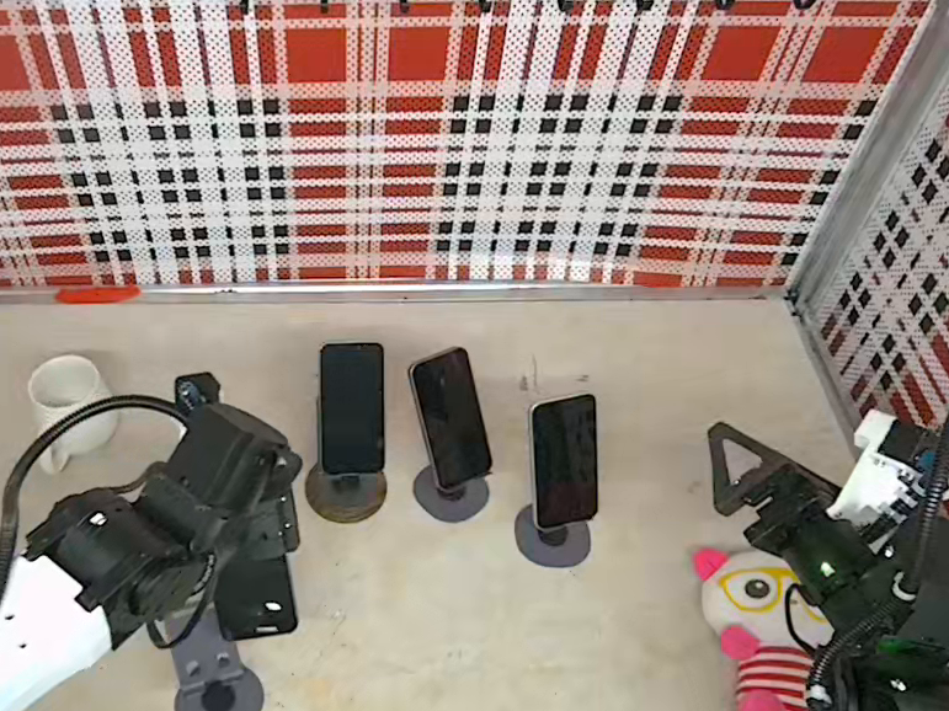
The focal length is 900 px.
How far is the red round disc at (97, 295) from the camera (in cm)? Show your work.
True size ≈ 12.5 cm
Endpoints: (52, 295), (142, 295)
Size in the image = 142 − 52 = 90 px
Distance = focal length × true size ÷ size in the image = 900 × 12.5 ÷ 90 = 125.0 cm
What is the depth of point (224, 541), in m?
0.611
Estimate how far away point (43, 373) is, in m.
1.037
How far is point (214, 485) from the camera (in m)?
0.565
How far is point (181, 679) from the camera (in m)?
0.826
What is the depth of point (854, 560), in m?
0.672
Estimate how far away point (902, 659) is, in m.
0.619
